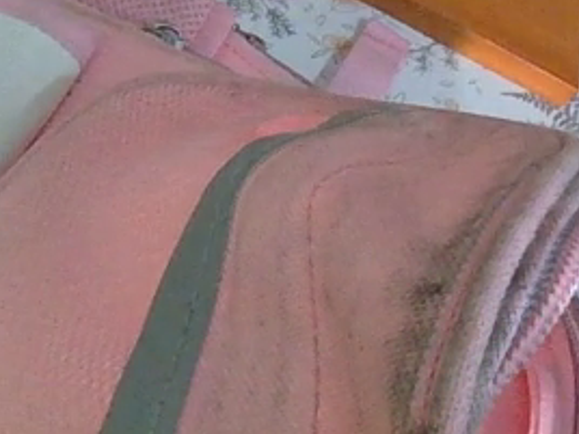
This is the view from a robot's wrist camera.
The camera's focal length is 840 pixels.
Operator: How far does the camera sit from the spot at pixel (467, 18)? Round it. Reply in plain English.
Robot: The camera is separated from the spot at pixel (467, 18) by 18 inches.
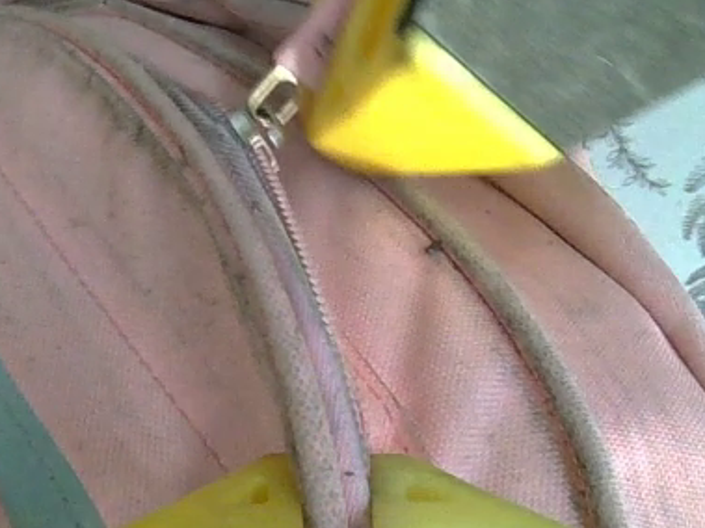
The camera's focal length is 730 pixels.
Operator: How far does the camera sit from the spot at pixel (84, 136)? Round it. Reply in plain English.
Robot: The camera is separated from the spot at pixel (84, 136) by 5 inches.
